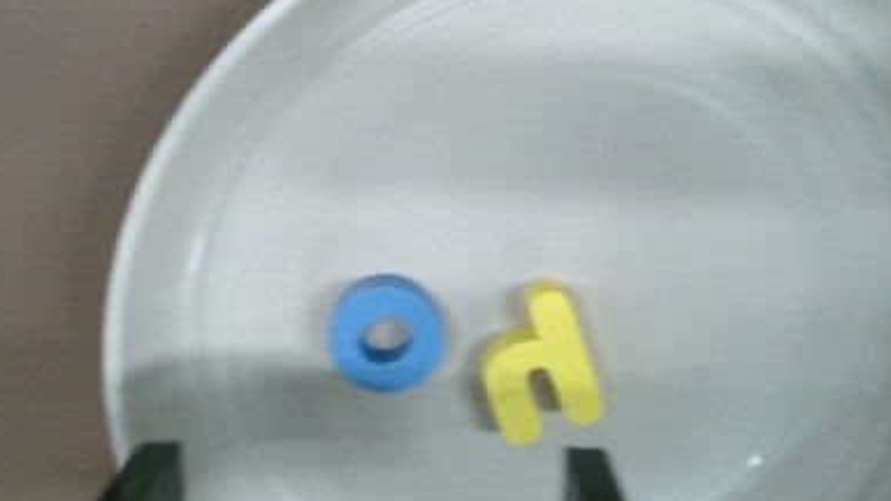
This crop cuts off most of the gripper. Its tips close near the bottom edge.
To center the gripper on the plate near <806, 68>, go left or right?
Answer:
The plate near <806, 68>? right.
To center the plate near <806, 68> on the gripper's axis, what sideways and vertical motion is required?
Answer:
Go 3.5 inches right and 3.0 inches up.
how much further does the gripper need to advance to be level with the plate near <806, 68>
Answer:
Roughly 1.3 inches ahead of the tips.
